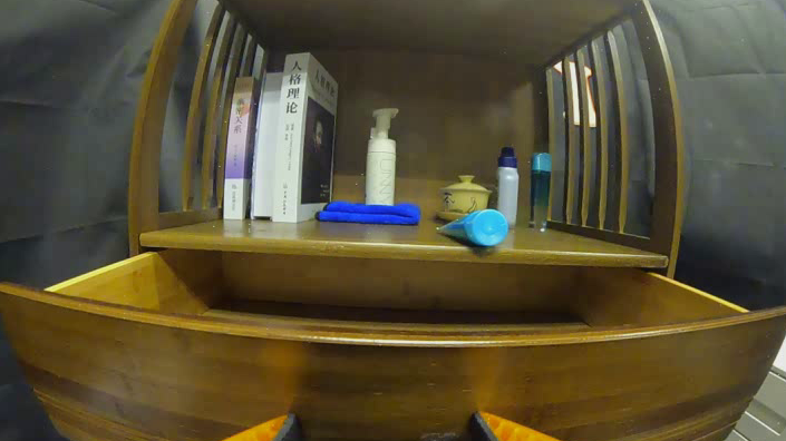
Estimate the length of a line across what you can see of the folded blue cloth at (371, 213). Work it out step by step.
Physical size: about 13.6 cm
Edge pixels: (320, 211), (420, 215)
Size in the image = sqrt((420 - 320)^2 + (215 - 211)^2) = 100 px
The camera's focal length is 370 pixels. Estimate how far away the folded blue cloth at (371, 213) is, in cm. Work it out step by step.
Distance from the camera = focal length * physical size / size in the image = 370 * 13.6 / 100 = 50.3 cm
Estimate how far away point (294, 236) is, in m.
0.314
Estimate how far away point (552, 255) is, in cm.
28.9
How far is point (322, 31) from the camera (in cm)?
48.5
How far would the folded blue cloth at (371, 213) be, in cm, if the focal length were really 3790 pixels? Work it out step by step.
Distance from the camera = focal length * physical size / size in the image = 3790 * 13.6 / 100 = 515.4 cm
